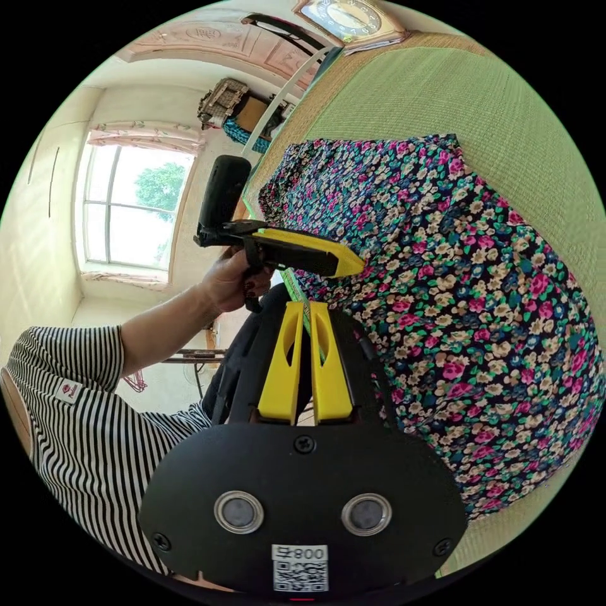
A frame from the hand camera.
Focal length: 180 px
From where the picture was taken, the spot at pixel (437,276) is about one hundred thirty-eight millimetres away.
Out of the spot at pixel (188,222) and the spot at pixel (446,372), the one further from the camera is the spot at pixel (188,222).
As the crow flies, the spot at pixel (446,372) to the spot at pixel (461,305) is fifty-nine millimetres.
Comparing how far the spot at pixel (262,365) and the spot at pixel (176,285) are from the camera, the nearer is the spot at pixel (262,365).
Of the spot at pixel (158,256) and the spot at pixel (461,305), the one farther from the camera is the spot at pixel (158,256).
